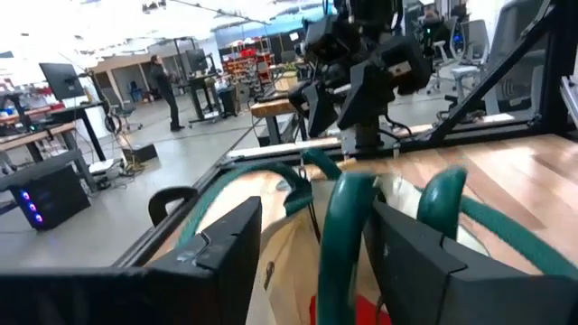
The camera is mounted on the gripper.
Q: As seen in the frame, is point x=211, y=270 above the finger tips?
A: No.
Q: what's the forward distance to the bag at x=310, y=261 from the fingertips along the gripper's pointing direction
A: That'd be 12.4 centimeters.
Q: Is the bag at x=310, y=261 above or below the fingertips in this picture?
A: In the picture, the bag at x=310, y=261 is below the fingertips.
